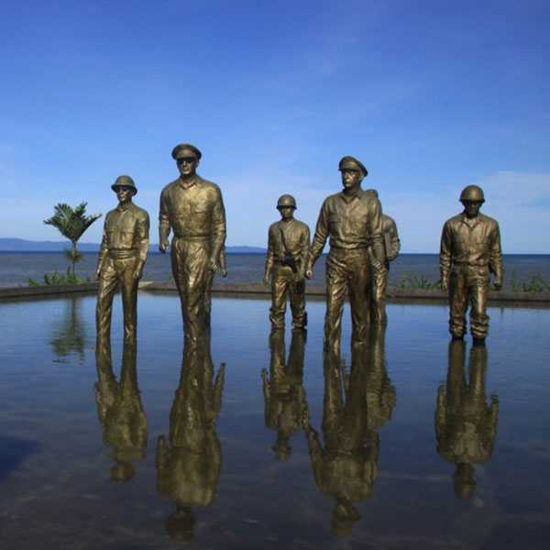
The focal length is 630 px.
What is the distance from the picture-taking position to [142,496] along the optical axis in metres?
3.29

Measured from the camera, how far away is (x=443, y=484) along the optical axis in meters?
3.51

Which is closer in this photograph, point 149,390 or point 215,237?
point 149,390

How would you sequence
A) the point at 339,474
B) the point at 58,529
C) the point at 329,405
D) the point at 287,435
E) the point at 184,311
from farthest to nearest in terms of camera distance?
the point at 184,311 > the point at 329,405 > the point at 287,435 > the point at 339,474 > the point at 58,529

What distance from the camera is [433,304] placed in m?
17.2

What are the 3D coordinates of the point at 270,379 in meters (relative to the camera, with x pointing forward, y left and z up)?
(6.58, 0.04, -1.09)

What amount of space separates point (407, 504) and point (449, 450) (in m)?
1.04

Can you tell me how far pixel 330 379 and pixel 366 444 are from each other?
227cm

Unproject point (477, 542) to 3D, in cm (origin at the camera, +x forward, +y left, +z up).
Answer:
(281, -90, -119)

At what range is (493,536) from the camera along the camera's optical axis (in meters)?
2.87

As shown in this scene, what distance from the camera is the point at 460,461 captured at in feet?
12.9

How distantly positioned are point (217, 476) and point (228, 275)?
194 feet

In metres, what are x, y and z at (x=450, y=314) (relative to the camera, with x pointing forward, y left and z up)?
(10.28, -2.87, -0.65)

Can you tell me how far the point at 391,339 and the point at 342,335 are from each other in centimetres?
94

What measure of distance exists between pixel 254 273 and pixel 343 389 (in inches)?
2526

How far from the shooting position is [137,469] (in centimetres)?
370

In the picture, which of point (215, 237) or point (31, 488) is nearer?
point (31, 488)

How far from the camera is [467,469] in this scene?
3771 mm

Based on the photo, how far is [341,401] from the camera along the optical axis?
553cm

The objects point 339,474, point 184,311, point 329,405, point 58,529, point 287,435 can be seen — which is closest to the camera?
point 58,529

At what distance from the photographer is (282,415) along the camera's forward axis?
16.5ft

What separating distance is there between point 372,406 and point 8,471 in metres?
2.94

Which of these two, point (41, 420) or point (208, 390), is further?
point (208, 390)
